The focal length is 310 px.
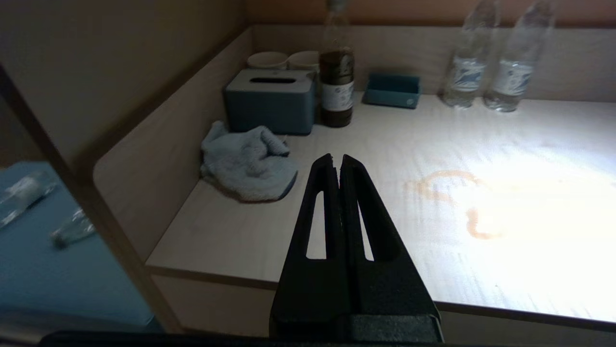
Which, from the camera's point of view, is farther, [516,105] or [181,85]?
[516,105]

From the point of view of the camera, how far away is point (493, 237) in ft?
1.337

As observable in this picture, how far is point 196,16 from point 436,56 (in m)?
0.481

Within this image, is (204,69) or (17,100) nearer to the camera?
(17,100)

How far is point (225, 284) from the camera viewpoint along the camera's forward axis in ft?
1.252

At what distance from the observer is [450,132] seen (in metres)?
0.602

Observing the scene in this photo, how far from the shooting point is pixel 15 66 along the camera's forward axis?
236 millimetres

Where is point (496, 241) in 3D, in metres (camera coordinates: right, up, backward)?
(0.242, -0.081, -0.403)

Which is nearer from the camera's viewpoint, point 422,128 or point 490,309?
point 490,309

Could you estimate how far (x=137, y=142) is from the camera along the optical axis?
355 millimetres

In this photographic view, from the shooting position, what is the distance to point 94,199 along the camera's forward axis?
309 mm

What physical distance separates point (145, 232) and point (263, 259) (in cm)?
14.8

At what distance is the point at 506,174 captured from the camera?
50.7cm

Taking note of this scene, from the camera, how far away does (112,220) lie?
1.082 ft

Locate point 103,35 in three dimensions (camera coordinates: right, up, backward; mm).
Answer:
(-208, 145, -313)

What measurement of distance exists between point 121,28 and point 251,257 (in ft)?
0.973

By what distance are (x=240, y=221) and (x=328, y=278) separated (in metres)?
0.376

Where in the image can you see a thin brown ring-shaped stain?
(455, 195)
